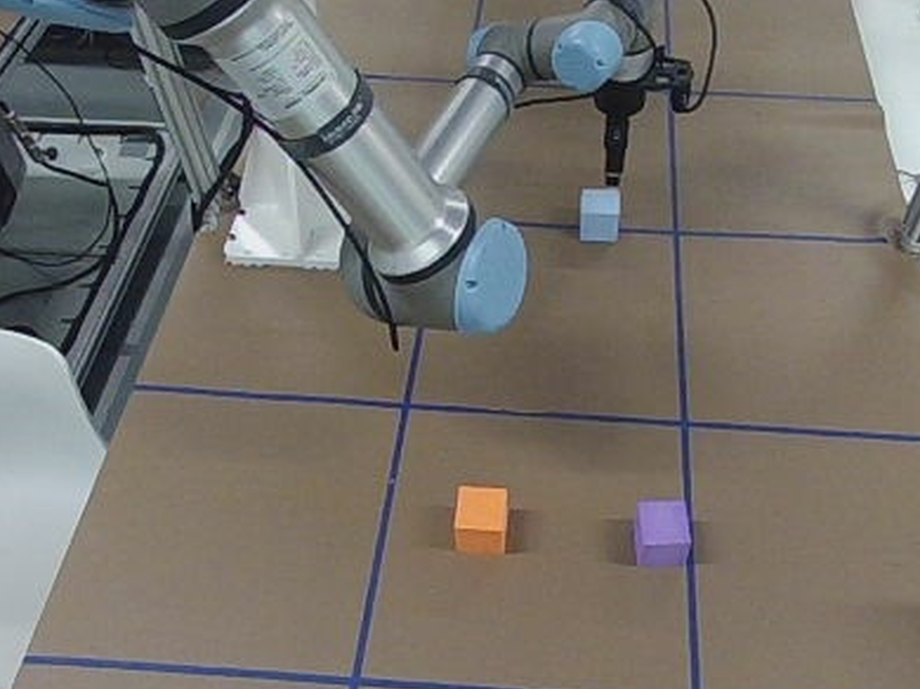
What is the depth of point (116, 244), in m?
2.45
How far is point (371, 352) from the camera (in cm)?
130.5
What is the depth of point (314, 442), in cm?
121.2
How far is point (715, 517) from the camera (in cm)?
114.7
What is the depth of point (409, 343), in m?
1.32
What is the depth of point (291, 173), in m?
1.35
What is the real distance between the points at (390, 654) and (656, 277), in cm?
73.1
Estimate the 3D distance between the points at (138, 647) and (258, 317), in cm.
53.7
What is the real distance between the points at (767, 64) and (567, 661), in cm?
131.1
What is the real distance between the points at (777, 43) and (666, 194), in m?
0.55
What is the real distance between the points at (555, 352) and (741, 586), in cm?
44.2
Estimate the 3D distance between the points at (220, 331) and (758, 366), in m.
0.81
